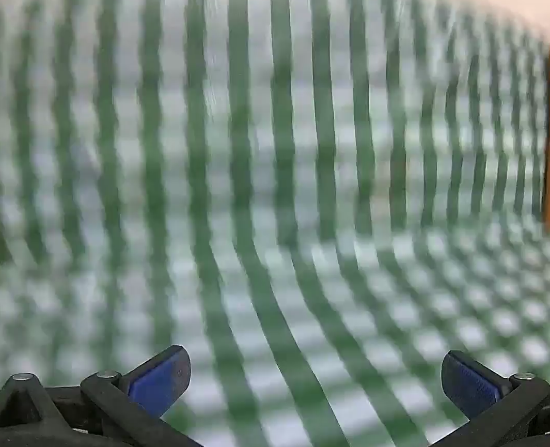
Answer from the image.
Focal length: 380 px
From the viewpoint of this photo, pixel [30, 348] is 39 centimetres away.
A string stretched from pixel [547, 264] to pixel [398, 252] would measure 32 centimetres.
In the comparison between pixel [209, 313] and pixel [310, 104], the closer to the camera is pixel [209, 313].
For pixel [547, 264] versus pixel [188, 334], the deeper object is pixel [547, 264].
The camera's distance to pixel [398, 252] comes out to 61 centimetres.
The z-distance from the camera to pixel [297, 314] is 48 centimetres.
